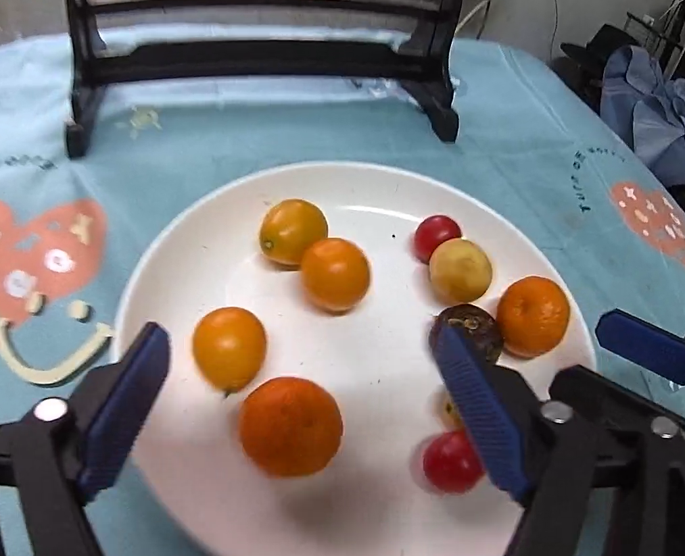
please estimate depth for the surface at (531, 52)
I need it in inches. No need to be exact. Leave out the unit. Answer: 41
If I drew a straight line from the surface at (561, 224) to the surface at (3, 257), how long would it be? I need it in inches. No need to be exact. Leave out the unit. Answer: 17
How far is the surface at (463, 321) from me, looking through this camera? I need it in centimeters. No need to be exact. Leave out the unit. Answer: 22
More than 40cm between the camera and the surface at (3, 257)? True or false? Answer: false
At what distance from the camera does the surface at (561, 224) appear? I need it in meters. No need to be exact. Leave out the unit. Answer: 0.32
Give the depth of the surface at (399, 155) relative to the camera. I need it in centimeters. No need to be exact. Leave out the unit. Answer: 35
